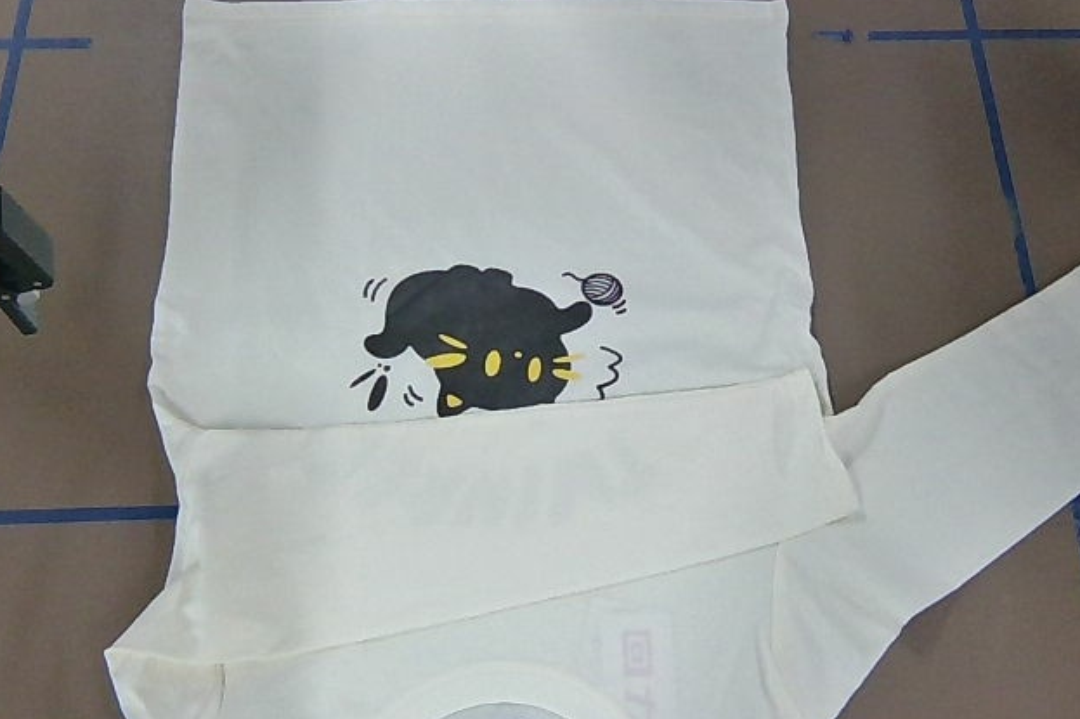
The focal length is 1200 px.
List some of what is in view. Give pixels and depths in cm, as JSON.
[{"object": "cream long-sleeve cat shirt", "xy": [507, 446], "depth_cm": 84.1}]
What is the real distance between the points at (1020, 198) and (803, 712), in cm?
45.2
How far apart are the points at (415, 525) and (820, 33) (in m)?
0.535
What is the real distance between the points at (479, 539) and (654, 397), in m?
0.162
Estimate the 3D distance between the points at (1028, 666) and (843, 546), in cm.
14.8
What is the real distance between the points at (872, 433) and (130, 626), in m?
0.523
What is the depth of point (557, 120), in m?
0.962
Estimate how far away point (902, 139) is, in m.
0.975
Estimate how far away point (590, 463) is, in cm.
84.3
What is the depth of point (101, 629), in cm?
78.3
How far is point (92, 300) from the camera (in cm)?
88.1
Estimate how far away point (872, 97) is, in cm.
99.7
